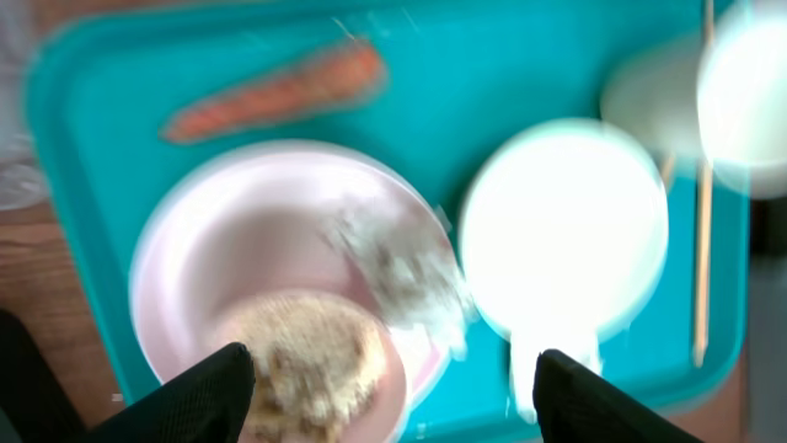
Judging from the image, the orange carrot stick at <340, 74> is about 4.6 inches long.
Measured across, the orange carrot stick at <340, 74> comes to 0.9 inches.
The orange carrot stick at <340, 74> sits 7.9 inches from the camera.
